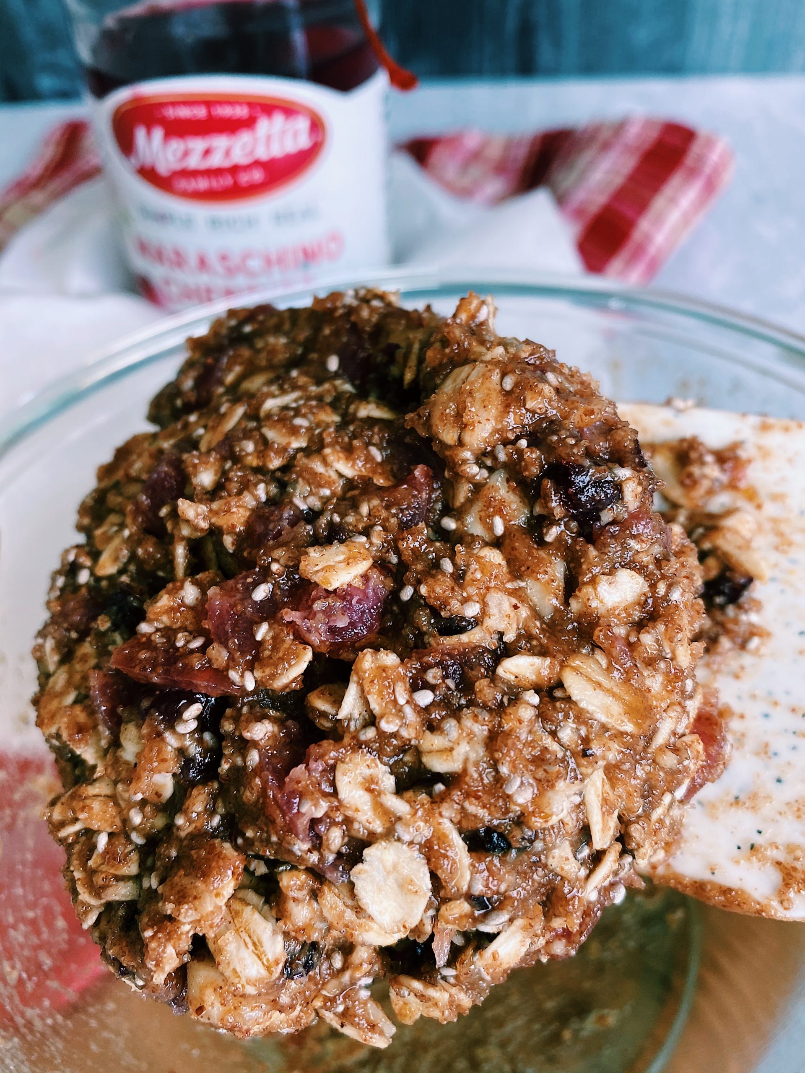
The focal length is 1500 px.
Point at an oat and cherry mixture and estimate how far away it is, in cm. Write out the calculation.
Location: (369, 672)
Edges: (257, 1031), (482, 301)
Span in the image = sqrt((482 - 257)^2 + (1031 - 301)^2) = 764 px
Real span ≈ 13.5 cm
Depth = focal length * real span / span in the image = 1500 * 13.5 / 764 = 26.5 cm
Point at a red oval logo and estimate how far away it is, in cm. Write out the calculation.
Location: (217, 143)
Edges: (116, 138), (322, 147)
Span in the image = sqrt((322 - 116)^2 + (147 - 138)^2) = 206 px
Real span ≈ 5.5 cm
Depth = focal length * real span / span in the image = 1500 * 5.5 / 206 = 40.0 cm
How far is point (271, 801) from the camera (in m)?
0.254
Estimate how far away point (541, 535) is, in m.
0.265
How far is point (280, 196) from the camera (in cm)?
40.7
